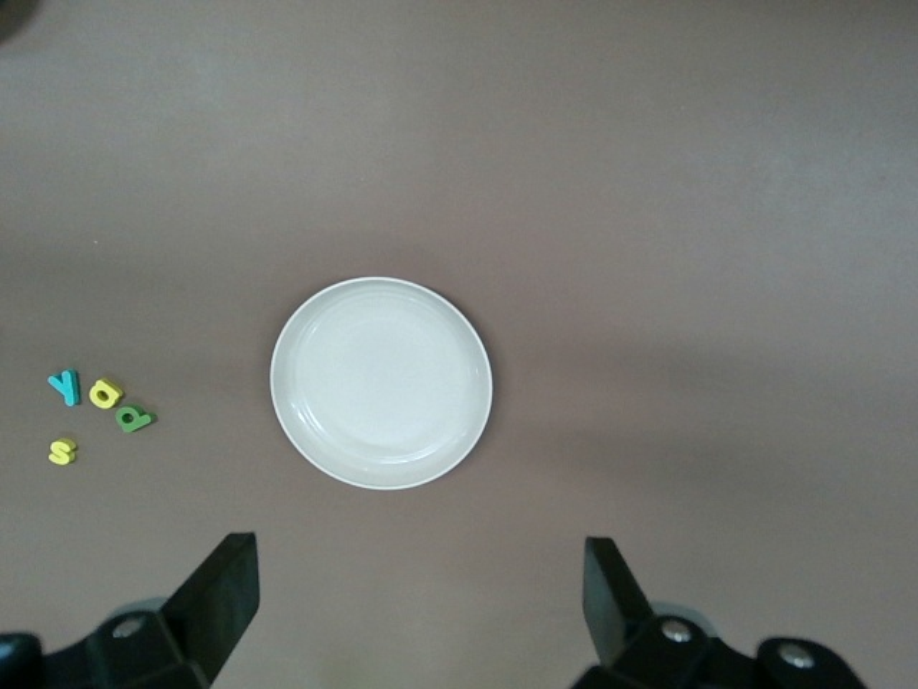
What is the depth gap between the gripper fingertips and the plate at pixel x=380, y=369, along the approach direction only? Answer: Approx. 0.350 m.
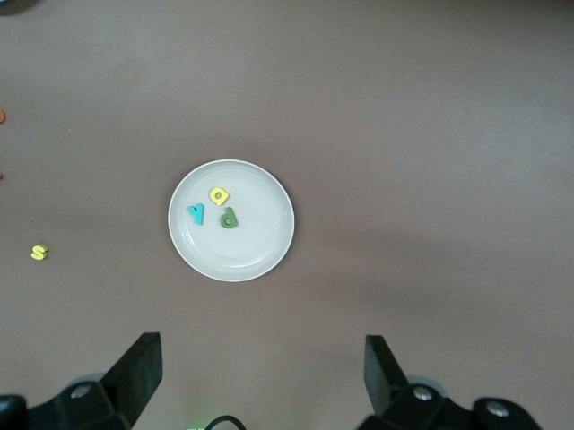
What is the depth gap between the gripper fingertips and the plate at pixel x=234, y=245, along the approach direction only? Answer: Approx. 0.411 m.
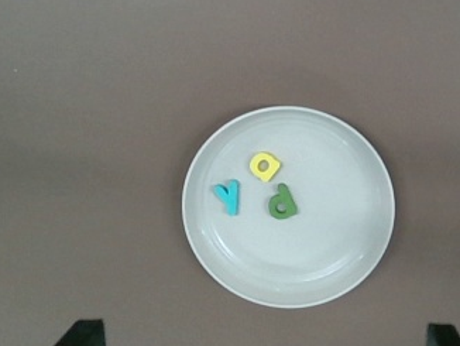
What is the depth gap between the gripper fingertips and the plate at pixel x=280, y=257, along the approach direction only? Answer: Approx. 0.369 m.
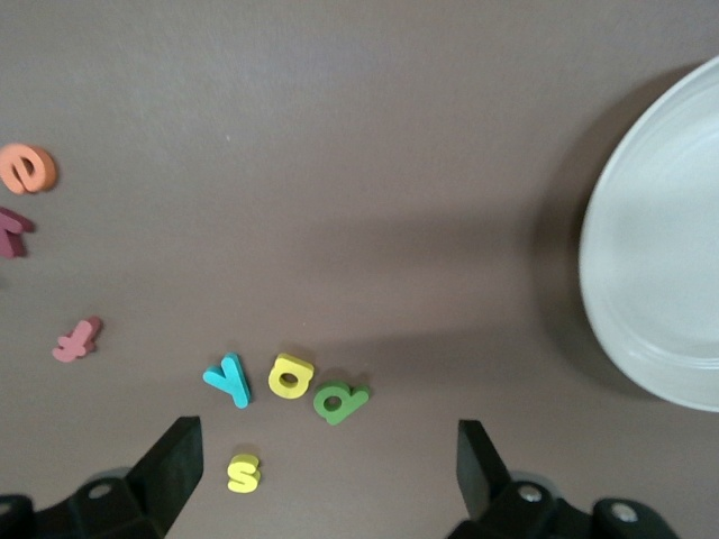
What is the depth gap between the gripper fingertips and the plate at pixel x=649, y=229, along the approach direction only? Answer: Approx. 0.083 m.
